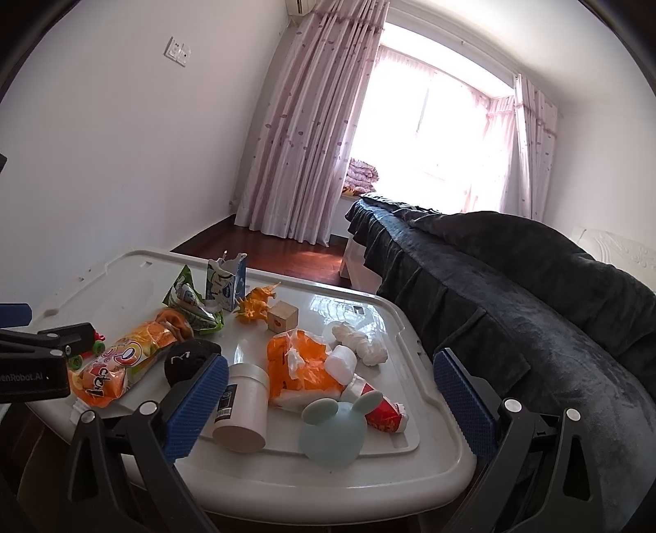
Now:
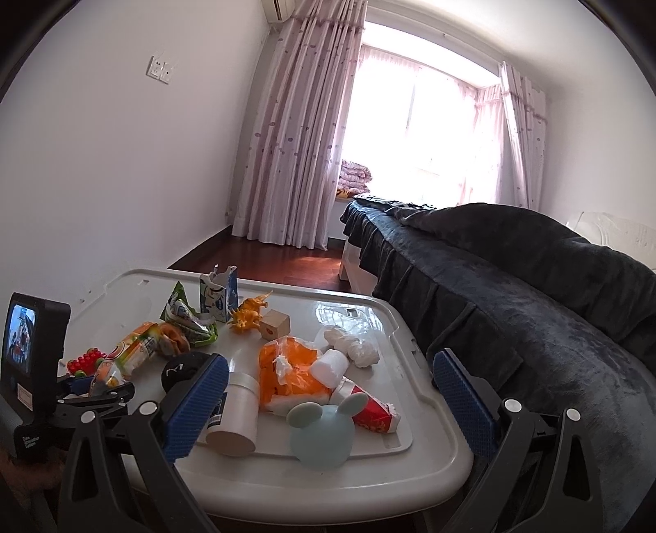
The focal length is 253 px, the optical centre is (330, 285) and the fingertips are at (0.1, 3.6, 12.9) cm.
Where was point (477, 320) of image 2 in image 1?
[486, 326]
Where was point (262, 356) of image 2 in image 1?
[271, 349]
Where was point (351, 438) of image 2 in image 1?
[362, 437]
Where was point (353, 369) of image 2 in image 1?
[361, 366]
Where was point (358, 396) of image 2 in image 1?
[373, 394]
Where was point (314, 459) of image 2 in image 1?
[324, 457]
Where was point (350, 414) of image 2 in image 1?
[363, 412]
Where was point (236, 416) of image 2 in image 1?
[246, 409]
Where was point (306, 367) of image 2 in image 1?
[317, 362]
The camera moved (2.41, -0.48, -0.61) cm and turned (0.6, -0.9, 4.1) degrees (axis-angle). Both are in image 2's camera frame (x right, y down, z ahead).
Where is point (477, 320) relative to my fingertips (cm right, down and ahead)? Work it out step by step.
Same point in image 1: (486, 326)
Lens distortion: too large to triangulate
Estimated depth ≈ 29.7 cm
Right of the camera ≈ 19.7 cm
Down from the camera ≈ 4.8 cm
Offset = (right, down, depth) - fingertips = (19.7, 4.8, 29.7) - (0.1, 3.6, 12.9) = (19.6, 1.2, 16.8) cm
Is that point where the fingertips would close? no
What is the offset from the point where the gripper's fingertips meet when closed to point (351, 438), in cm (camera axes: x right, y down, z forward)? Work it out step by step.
Same point in image 1: (362, 437)
Lens distortion: too large to triangulate
Estimated depth ≈ 19.9 cm
Right of the camera ≈ 1.9 cm
Down from the camera ≈ 14.0 cm
Offset = (right, down, depth) - fingertips = (1.9, 14.0, 19.9) - (0.1, 3.6, 12.9) = (1.8, 10.4, 7.0) cm
Is that point where the fingertips would close? no
